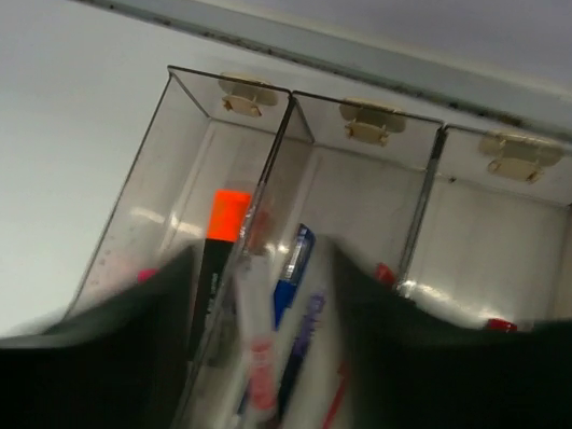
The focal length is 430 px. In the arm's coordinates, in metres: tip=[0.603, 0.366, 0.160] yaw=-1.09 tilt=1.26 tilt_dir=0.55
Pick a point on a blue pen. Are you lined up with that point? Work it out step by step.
Blue pen: pixel (293, 270)
Where the gripper would land, going straight down: (311, 294)
Offset right in the picture ≈ -0.010 m
Offset up in the picture ≈ 0.015 m
Picture right, in the arm's axes = (cos(yaw), sin(yaw)) = (cos(-1.09), sin(-1.09)) = (0.462, -0.887)
Picture up, in the arm's axes = (-sin(yaw), cos(yaw)) = (0.887, 0.462)
Move = offset right · picture right + offset up · picture up = -0.010 · (0.462, -0.887) + 0.015 · (0.887, 0.462) = (0.009, 0.016) m
Target = tip + move = (0.603, 0.366) + (0.009, 0.016) = (0.612, 0.382) m
Distance to move = √(0.009² + 0.016²) = 0.018 m
Lined up (within 0.02 m)? 0.018 < 0.02, so yes
